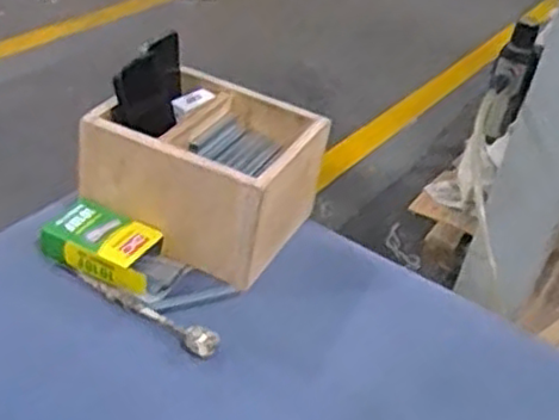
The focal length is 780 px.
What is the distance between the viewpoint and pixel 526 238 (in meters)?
1.337

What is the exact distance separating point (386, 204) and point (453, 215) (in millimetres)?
235

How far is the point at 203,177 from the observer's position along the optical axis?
31.20 inches

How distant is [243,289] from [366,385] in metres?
0.163

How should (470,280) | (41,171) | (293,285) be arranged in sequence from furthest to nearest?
(41,171) > (470,280) > (293,285)

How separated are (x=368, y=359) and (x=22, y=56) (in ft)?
7.700

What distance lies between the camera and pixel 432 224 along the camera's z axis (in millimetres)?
2192

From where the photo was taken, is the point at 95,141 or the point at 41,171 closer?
the point at 95,141

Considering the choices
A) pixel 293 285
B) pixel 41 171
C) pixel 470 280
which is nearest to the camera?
pixel 293 285

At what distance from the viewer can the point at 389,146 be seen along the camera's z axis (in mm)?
2738

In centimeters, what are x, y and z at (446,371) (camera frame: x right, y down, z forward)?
(16.9, 16.4, 79.8)

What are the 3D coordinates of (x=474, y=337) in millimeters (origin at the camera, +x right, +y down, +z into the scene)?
(210, 136, 846)

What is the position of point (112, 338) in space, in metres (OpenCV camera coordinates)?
(-0.164, 0.126, 0.760)

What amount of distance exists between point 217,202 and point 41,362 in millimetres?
230

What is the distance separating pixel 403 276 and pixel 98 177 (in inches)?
14.10

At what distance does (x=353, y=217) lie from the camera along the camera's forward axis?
91.17 inches

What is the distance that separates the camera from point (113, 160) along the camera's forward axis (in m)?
0.821

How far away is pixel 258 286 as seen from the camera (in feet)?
2.750

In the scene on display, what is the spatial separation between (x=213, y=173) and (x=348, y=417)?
0.889ft

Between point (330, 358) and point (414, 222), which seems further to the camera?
point (414, 222)

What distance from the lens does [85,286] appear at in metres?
0.796

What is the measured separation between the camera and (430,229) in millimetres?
2167
